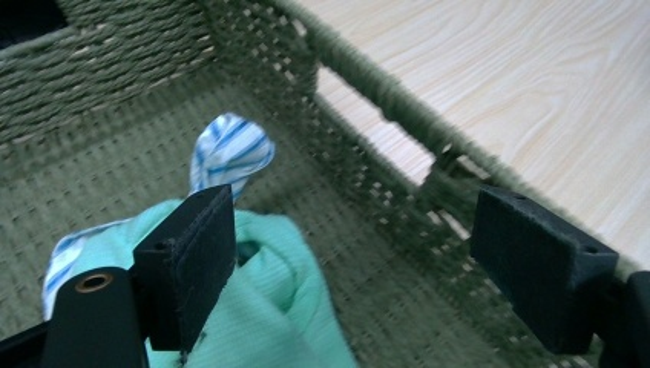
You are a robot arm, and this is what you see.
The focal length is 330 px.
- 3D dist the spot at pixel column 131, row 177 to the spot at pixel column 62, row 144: 0.066 m
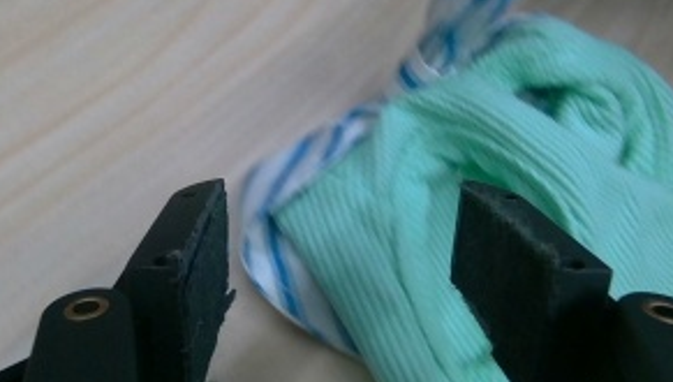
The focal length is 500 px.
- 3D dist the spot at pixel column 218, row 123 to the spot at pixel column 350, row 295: 0.079 m
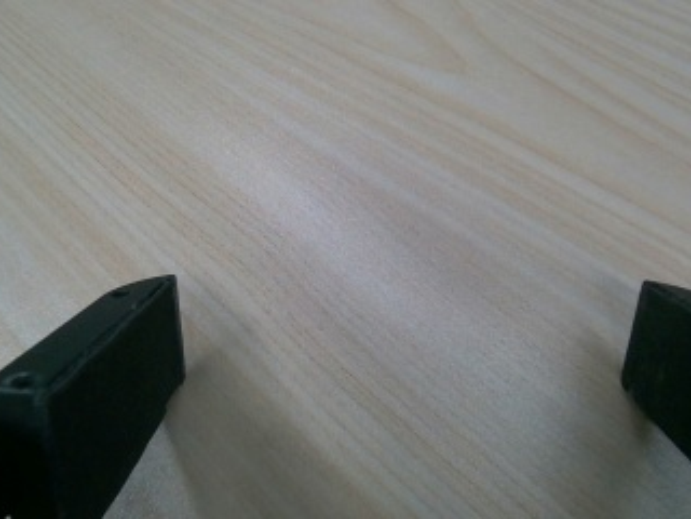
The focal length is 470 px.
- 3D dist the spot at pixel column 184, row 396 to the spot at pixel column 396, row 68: 0.107 m
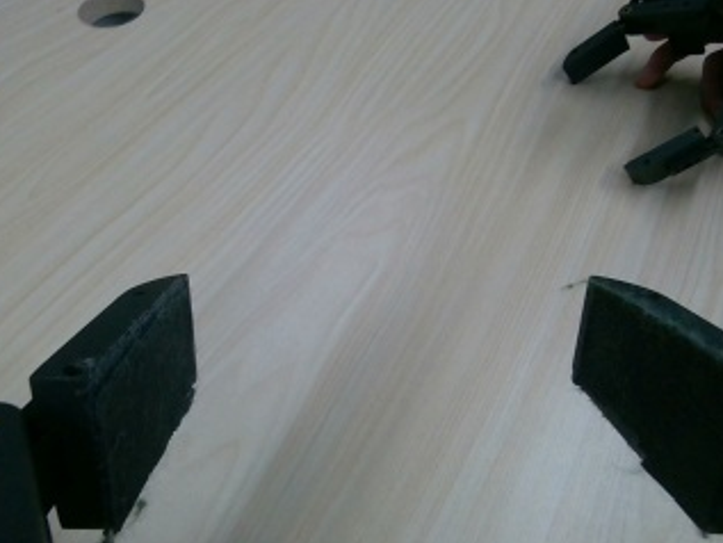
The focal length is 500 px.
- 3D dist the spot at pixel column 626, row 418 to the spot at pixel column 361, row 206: 0.215 m
